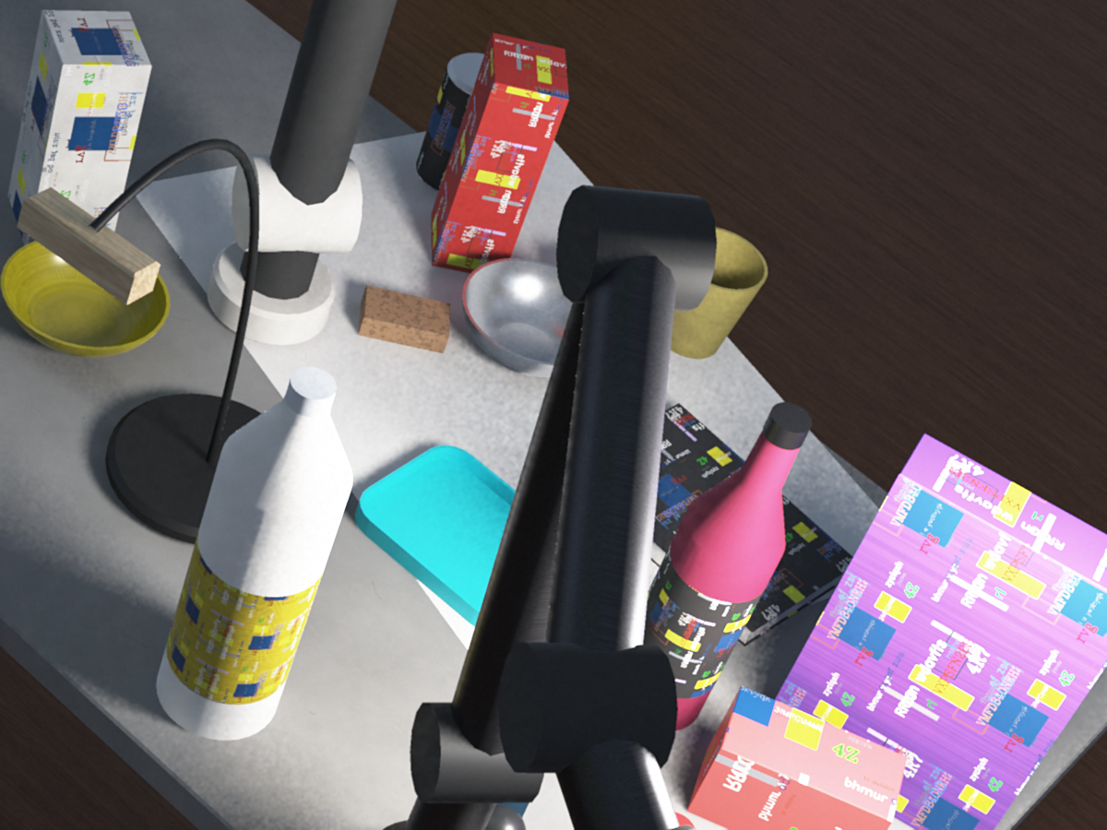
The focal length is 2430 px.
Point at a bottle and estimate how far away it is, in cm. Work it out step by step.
Position in the image: (256, 564)
Edge pixels: (197, 534), (323, 570)
Span in the image = sqrt((323 - 197)**2 + (570 - 534)**2) = 131 px
Real span ~ 8.7 cm
Depth = focal length * real span / span in the image = 2430 * 8.7 / 131 = 161.4 cm
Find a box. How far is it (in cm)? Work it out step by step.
Position in the image: (498, 153)
Edge pixels: (461, 271), (537, 44)
Span in the image = sqrt((537 - 461)**2 + (271 - 44)**2) = 239 px
Real span ~ 21.8 cm
Depth = focal length * real span / span in the image = 2430 * 21.8 / 239 = 221.6 cm
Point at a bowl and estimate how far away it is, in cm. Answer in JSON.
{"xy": [77, 306], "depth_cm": 198.3}
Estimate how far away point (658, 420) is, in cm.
128.3
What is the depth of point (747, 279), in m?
2.166
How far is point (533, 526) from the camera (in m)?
1.436
